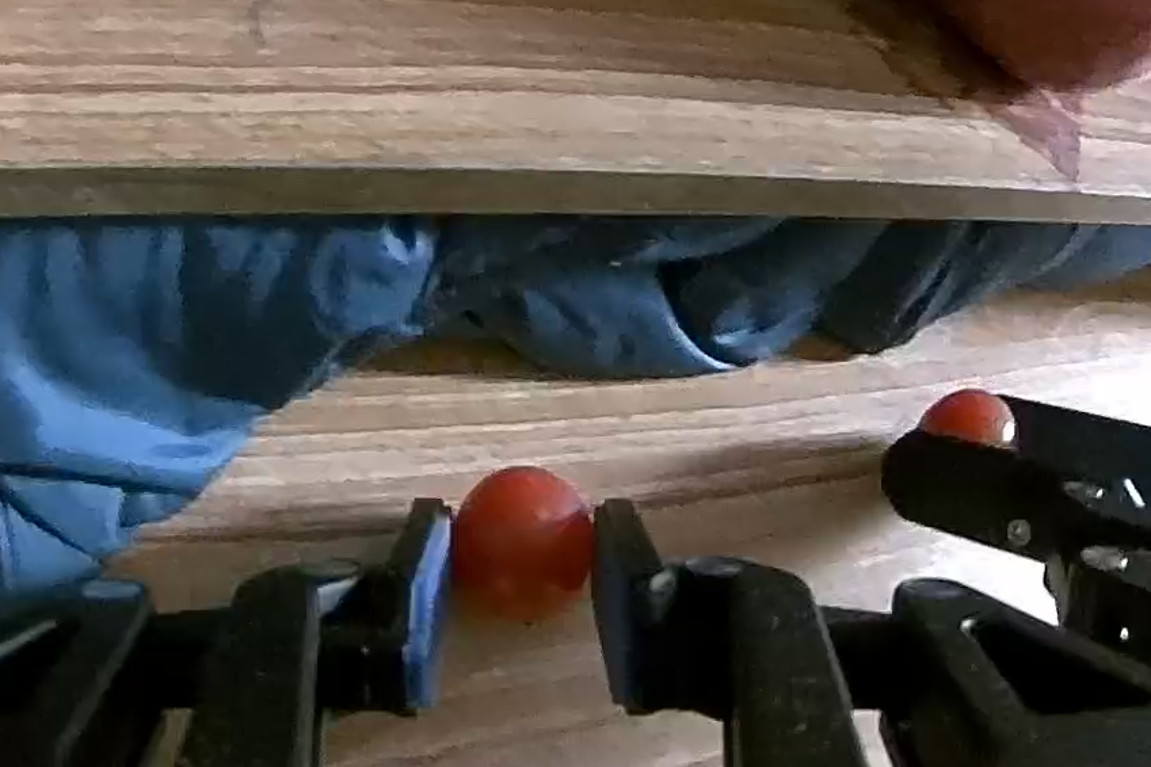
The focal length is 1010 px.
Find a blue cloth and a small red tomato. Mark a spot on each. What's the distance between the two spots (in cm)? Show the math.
Blue cloth: pixel (39, 373), depth ≈ 13.3 cm
Small red tomato: pixel (521, 542), depth ≈ 14.3 cm
Gap across the image ≈ 7.4 cm
Depth gap = 14.3 − 13.3 = 1.0 cm
Straight-line distance = √(gap across the image² + depth gap²) = √(7.4² + 1.0²) = 7.5 cm
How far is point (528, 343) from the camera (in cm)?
18.3
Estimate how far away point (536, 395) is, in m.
0.191
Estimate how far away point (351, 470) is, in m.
0.173
